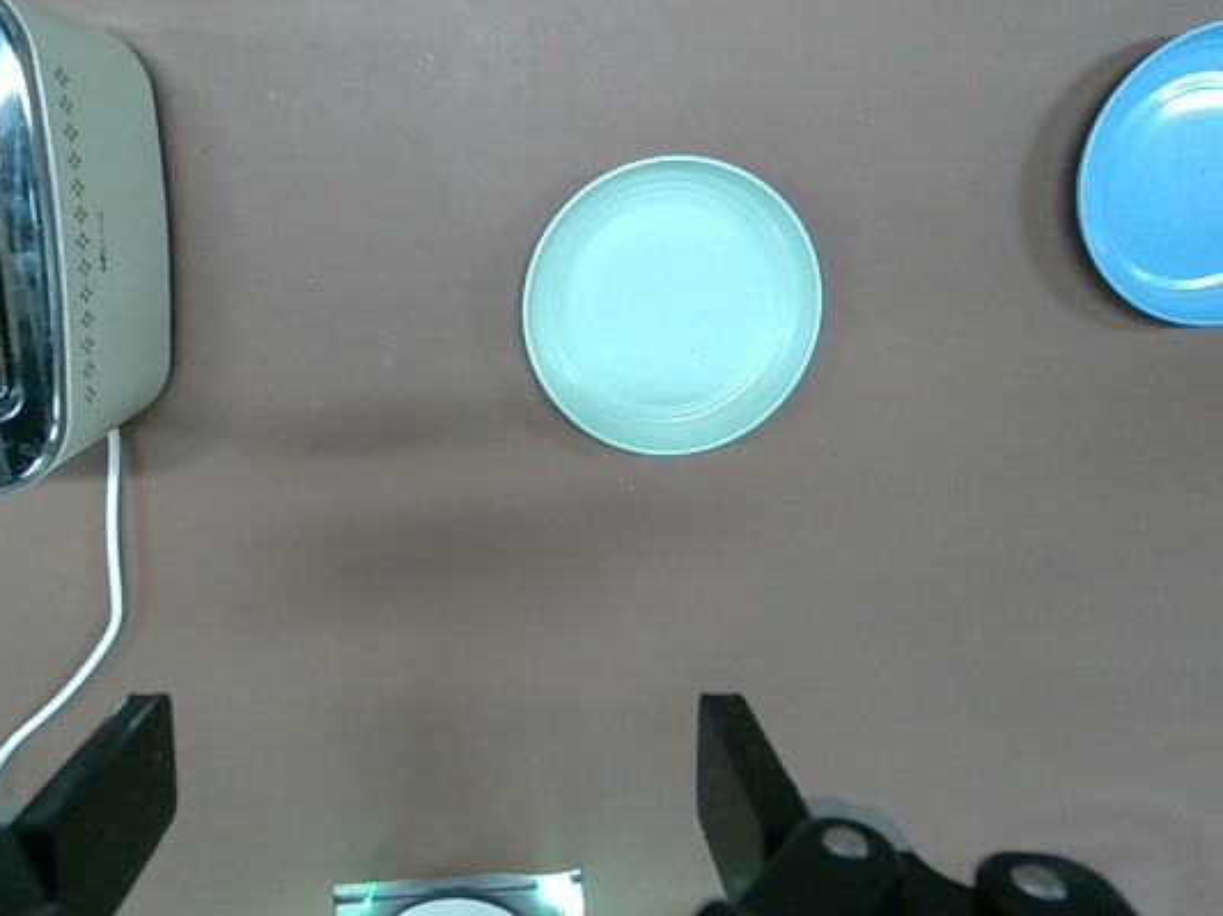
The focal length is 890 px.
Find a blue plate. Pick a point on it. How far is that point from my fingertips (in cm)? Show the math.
Where the fingertips would meet: pixel (440, 711), depth ≈ 16.4 cm
Blue plate: pixel (1148, 203), depth ≈ 59.7 cm
Forward = object depth − fingertip depth = 59.7 − 16.4 = 43.3 cm
Right of the fingertips ≈ 45.3 cm
Down from the fingertips ≈ -17.9 cm
Total distance = √(forward² + right² + down²) = √(43.3² + 45.3² + (-17.9)²) = 65.2 cm
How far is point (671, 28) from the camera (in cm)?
57.3
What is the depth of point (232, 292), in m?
0.599
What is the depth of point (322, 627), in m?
0.650
